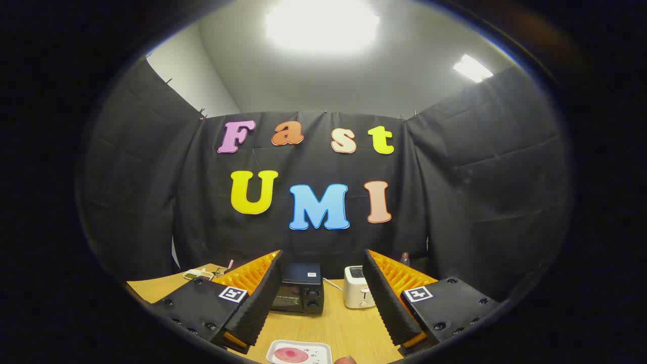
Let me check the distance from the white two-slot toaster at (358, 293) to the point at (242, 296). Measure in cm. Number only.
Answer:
53.9
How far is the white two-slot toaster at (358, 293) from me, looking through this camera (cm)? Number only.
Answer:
44.8
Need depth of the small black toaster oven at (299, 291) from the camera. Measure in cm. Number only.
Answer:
40.7
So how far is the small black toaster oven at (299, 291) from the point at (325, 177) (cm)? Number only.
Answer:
77.4
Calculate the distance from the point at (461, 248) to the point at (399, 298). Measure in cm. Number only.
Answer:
96.0
